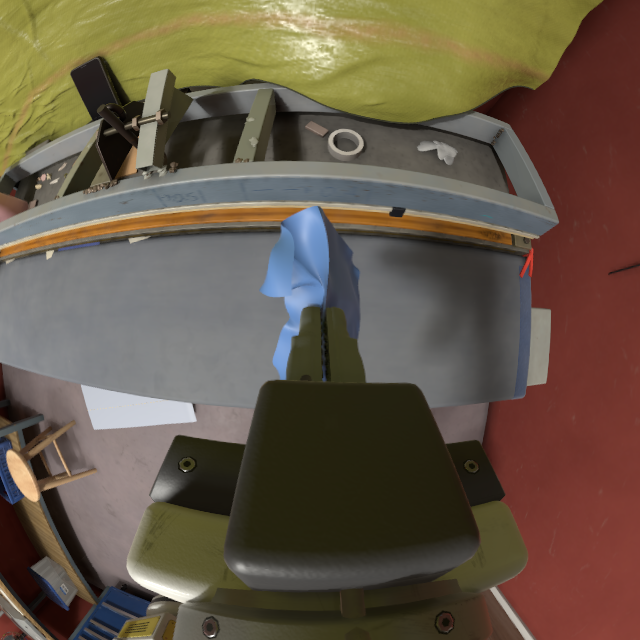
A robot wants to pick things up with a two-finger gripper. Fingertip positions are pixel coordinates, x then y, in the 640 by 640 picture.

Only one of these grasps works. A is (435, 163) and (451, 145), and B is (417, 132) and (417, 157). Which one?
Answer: A

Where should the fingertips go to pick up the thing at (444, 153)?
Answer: [[439, 165], [440, 140]]

